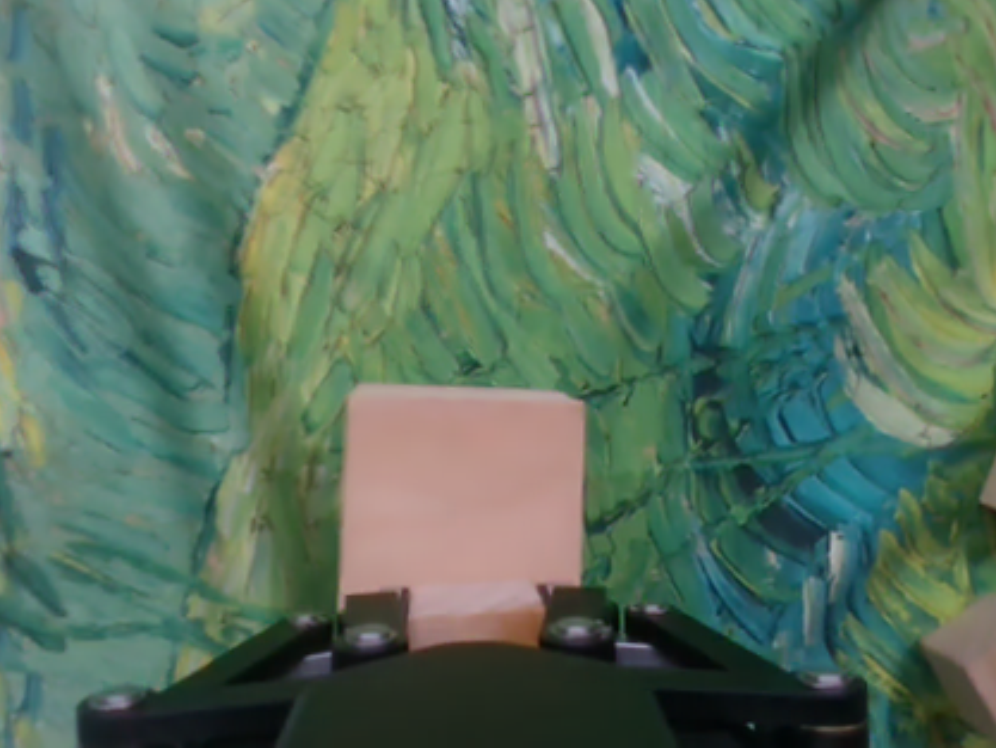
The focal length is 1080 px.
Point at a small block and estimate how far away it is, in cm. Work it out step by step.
Location: (466, 452)
Opposite edges: (342, 489), (581, 489)
Apparent size = 581 − 342 = 239 px
Actual size ≈ 6.0 cm
Distance from the camera = focal length × actual size / apparent size = 1080 × 6.0 / 239 = 27.1 cm
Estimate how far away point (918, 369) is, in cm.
34.2
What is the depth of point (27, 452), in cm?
31.7
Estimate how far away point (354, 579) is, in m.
0.27
